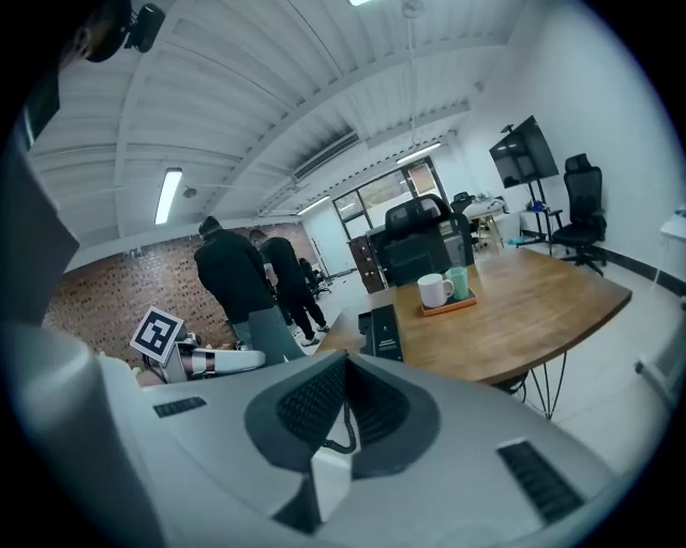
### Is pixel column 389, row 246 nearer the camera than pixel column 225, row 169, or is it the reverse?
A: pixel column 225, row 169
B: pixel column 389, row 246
B

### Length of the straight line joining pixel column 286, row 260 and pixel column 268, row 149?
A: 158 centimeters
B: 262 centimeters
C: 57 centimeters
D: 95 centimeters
A

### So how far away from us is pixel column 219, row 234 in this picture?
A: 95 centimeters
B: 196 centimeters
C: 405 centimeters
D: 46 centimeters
A

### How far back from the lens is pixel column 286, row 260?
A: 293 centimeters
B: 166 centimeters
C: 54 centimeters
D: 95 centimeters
B

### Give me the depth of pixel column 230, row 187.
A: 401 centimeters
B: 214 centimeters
B

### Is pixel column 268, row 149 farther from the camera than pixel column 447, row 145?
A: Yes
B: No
B

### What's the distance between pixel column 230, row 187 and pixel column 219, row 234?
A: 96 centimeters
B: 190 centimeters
B

